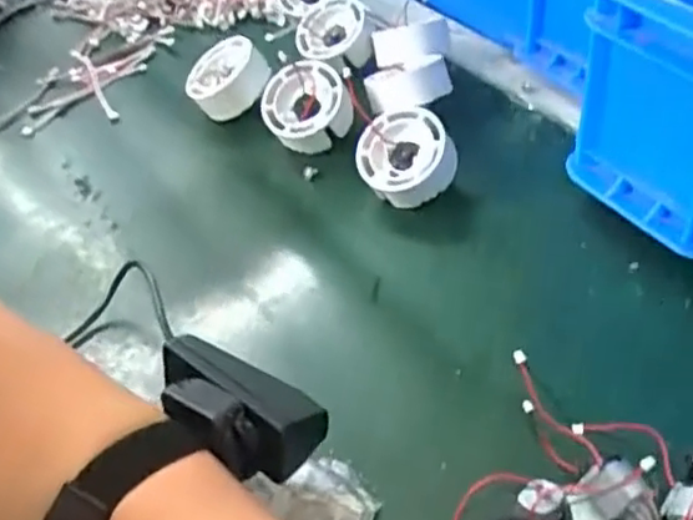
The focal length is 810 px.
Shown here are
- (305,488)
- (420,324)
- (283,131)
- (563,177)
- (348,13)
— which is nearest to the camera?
(305,488)

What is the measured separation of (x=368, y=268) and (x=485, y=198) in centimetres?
8.9

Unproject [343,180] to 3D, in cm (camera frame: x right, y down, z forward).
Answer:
(-0.2, -5.0, 51.4)

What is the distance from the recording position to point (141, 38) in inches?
25.88

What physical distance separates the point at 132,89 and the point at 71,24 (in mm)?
136

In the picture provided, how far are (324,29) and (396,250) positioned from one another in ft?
0.713

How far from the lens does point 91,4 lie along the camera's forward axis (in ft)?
2.305

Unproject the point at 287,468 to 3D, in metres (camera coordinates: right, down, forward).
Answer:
(-0.023, 0.083, 0.325)

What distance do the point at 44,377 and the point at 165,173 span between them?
23.6 centimetres

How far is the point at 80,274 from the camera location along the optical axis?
51.9 centimetres

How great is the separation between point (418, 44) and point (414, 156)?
0.123 meters

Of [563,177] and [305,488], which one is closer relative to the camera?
[305,488]

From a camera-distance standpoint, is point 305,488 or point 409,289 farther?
point 409,289

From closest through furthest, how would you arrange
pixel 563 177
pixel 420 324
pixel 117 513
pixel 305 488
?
pixel 117 513
pixel 305 488
pixel 420 324
pixel 563 177

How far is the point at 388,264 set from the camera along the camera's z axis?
45.2 cm

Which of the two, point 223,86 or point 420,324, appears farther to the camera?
point 223,86

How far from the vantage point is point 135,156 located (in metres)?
0.556

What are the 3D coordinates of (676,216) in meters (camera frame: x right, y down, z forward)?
(0.175, -0.023, 0.419)

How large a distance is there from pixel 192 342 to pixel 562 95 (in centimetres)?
33.5

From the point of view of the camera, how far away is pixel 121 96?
0.599 metres

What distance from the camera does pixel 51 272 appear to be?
1.718ft

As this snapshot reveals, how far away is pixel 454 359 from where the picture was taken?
398 mm

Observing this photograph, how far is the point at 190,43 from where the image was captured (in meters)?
0.649
